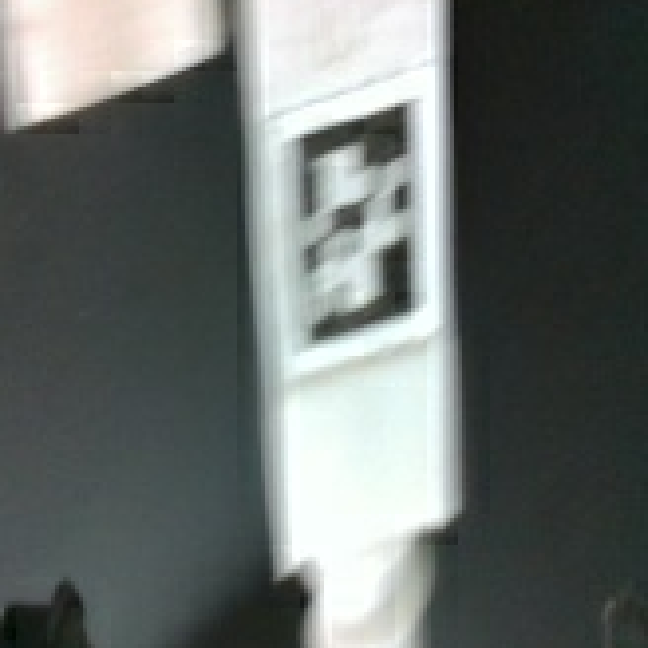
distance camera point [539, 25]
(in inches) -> 5.3 in
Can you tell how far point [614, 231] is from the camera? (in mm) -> 144 mm
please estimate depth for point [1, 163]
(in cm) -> 13.0 cm
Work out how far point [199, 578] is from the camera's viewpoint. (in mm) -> 148 mm
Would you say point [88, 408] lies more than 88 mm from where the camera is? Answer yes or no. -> Yes
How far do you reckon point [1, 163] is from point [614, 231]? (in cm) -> 13.4 cm
